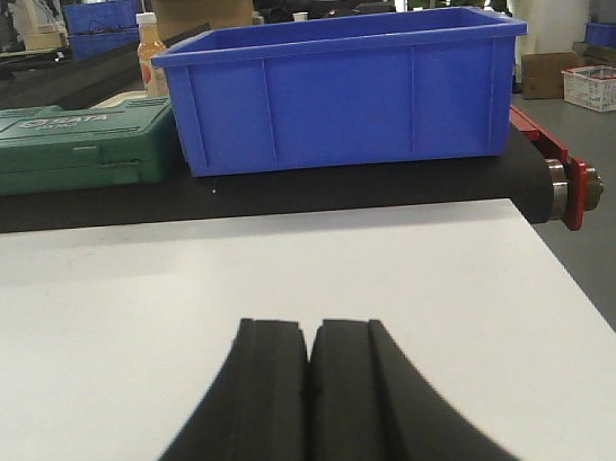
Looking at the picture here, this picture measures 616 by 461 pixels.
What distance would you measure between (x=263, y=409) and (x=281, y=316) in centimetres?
44.3

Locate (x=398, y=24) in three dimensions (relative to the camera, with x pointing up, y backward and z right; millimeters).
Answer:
(365, -976, 160)

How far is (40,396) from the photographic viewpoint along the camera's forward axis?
1.496 ft

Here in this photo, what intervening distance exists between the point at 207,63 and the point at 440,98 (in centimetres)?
30.3

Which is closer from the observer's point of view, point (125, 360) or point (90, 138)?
point (125, 360)

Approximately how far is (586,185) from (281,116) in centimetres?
40.1

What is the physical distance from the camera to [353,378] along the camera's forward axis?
9.8 centimetres

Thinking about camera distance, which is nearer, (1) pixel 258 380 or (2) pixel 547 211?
(1) pixel 258 380

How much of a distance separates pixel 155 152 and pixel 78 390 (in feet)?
1.296

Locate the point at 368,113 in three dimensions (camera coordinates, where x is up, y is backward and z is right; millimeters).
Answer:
(155, -730, 80)

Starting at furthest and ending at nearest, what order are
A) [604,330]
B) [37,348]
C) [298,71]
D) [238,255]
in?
[298,71] → [238,255] → [37,348] → [604,330]

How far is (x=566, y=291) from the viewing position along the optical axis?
51.5 centimetres

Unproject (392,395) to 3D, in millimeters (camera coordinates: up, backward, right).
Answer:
(-26, -89, 13)

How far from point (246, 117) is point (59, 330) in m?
0.356

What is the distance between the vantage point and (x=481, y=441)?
0.080 m

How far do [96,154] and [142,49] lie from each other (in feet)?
1.634

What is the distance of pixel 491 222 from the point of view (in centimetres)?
65.8

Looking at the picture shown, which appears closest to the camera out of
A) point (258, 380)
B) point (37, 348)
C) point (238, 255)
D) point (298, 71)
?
point (258, 380)

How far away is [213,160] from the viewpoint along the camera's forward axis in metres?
0.776

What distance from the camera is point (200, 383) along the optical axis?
1.479 feet

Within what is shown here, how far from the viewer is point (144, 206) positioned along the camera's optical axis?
30.36 inches

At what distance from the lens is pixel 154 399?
43.9cm

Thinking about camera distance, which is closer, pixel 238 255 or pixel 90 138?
pixel 238 255
